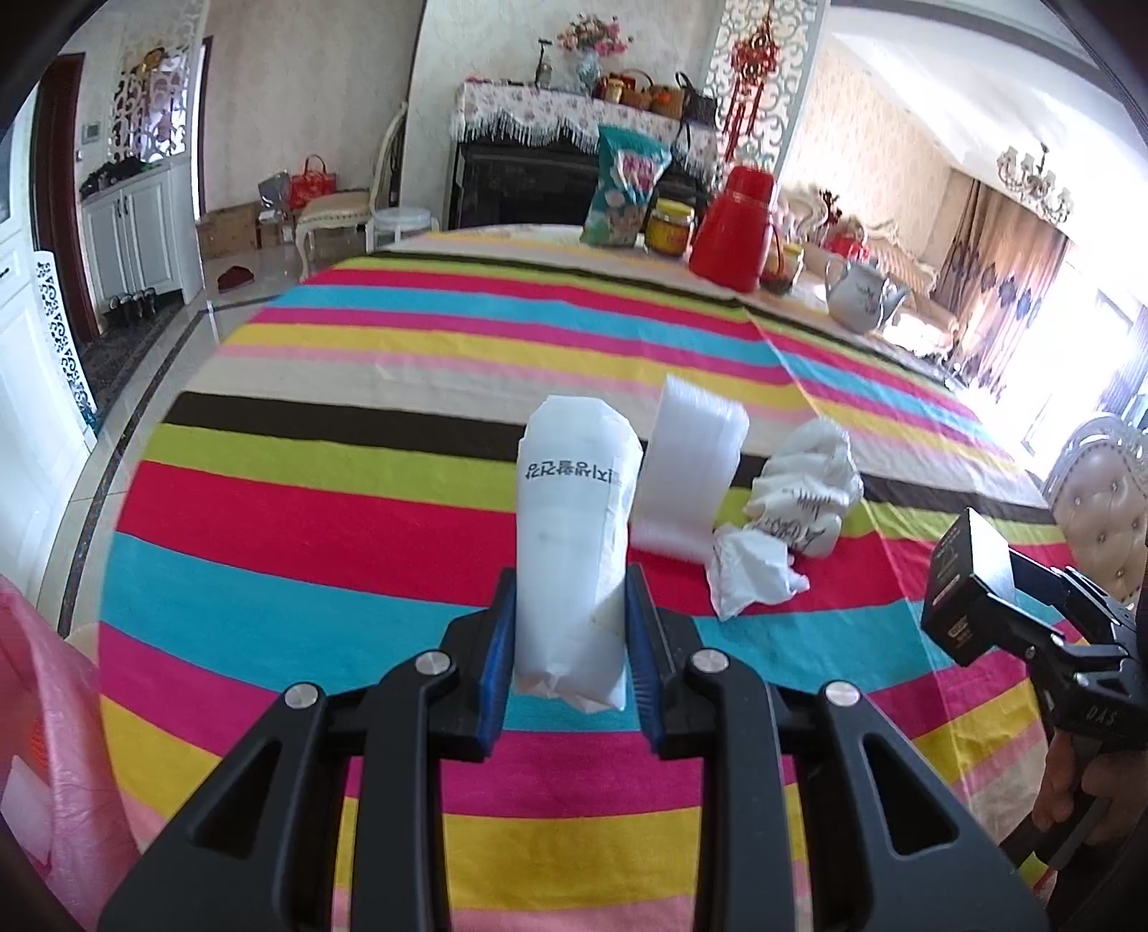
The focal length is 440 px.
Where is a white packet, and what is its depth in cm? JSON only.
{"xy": [580, 454], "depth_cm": 13.1}
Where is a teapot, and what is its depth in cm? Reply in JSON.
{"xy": [862, 299], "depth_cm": 70.1}
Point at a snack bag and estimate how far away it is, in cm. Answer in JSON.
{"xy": [631, 160], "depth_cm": 63.7}
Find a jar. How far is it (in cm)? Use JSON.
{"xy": [671, 218], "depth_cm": 73.3}
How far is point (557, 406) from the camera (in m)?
0.14
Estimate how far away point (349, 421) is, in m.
0.30
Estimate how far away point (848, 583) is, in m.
0.28
